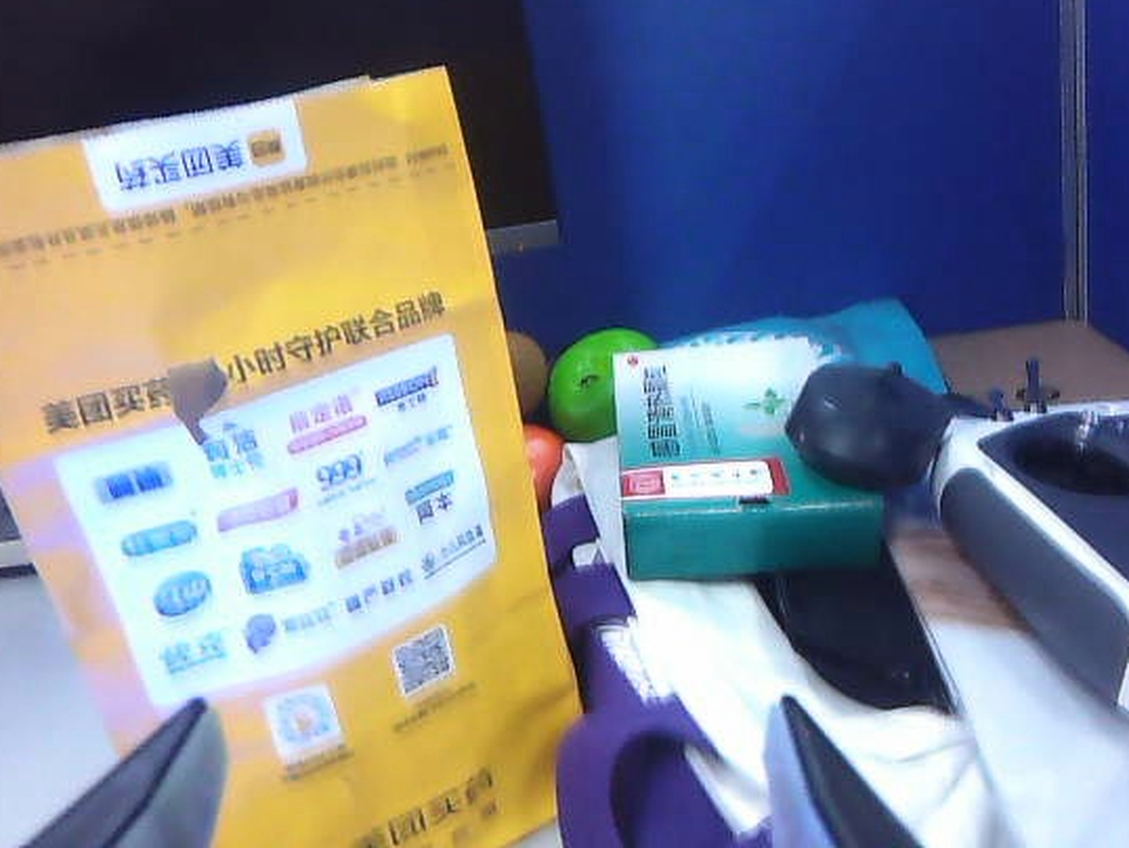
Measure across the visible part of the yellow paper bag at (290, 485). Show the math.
Physical size ≈ 14.8 cm
Edges: (26, 539), (520, 439)
Size in pixels = √((520 - 26)² + (539 - 439)²) = 504 px
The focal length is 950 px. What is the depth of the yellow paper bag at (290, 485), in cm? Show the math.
Distance = focal length · physical size / size in pixels = 950 · 14.8 / 504 = 27.9 cm
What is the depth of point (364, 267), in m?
0.28
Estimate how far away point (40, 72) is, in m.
0.58
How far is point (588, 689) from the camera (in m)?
0.38
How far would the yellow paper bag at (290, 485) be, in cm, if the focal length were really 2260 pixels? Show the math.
Distance = focal length · physical size / size in pixels = 2260 · 14.8 / 504 = 66.4 cm
